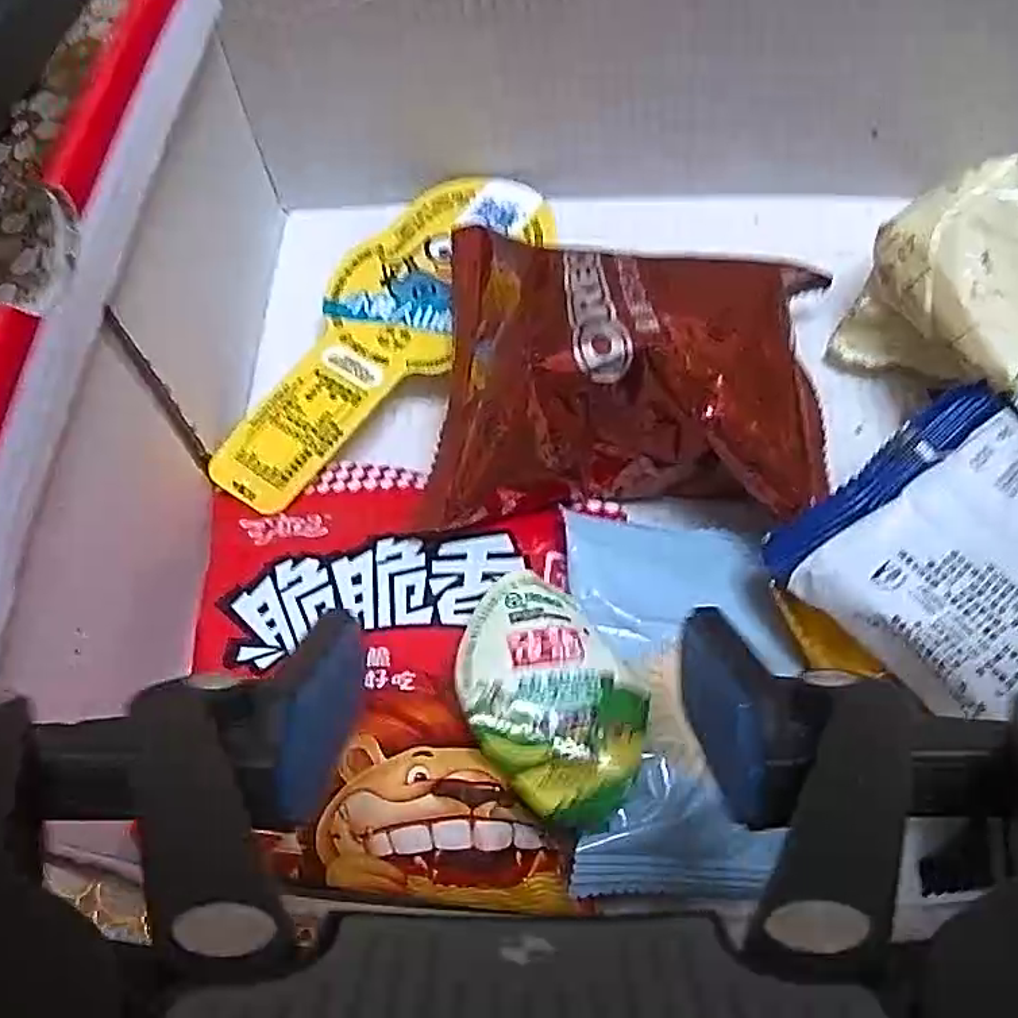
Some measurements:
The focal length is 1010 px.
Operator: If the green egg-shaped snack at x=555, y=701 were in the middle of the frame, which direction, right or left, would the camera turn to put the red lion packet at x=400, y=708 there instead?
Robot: Left.
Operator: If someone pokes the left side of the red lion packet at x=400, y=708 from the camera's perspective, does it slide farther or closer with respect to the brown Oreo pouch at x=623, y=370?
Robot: Closer.
